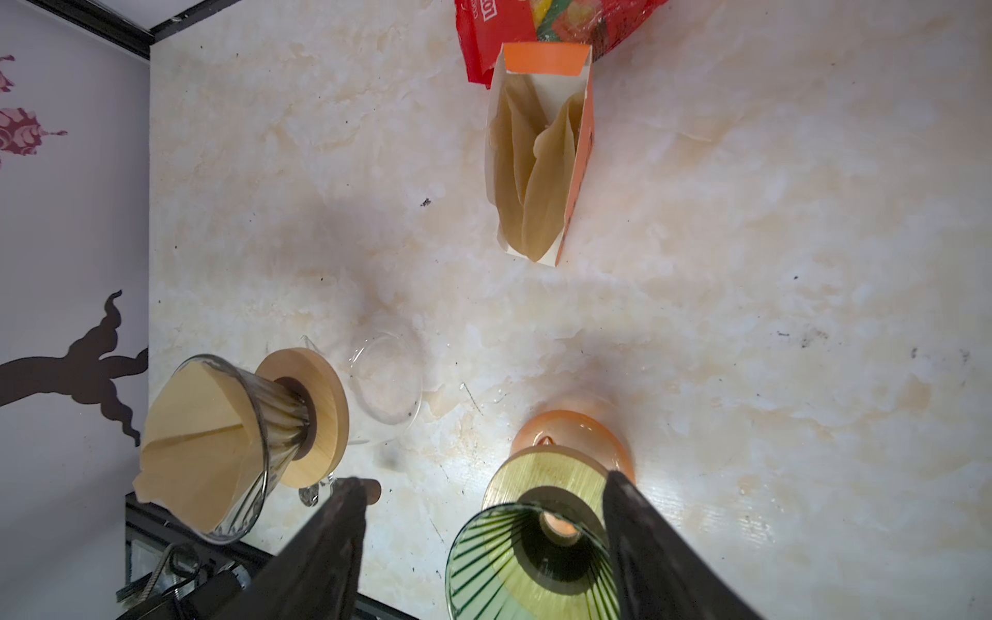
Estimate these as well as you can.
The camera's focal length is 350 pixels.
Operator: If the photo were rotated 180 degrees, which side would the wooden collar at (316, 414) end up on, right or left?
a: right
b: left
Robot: a
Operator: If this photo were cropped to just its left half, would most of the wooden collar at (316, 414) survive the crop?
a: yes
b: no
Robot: a
